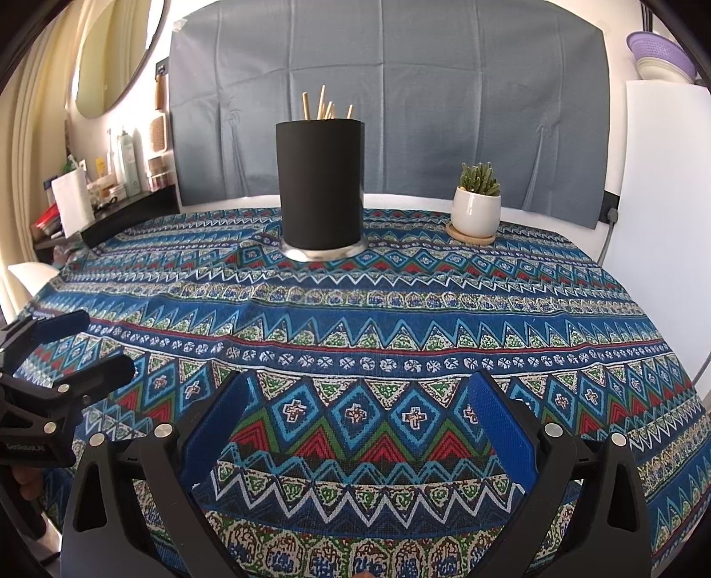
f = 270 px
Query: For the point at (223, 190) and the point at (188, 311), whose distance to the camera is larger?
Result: The point at (223, 190)
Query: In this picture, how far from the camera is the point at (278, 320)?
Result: Approximately 22.5 centimetres
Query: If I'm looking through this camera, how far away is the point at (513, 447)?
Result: Approximately 6.3 centimetres
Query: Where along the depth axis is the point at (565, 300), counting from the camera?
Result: Approximately 25.0 centimetres
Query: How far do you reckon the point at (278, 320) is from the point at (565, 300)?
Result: Approximately 31.3 centimetres
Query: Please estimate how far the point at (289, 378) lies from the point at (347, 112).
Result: Approximately 54.8 centimetres
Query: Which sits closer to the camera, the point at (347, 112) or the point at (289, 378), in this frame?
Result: The point at (289, 378)
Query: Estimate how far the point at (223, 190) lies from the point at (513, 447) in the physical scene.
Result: Approximately 75.9 centimetres
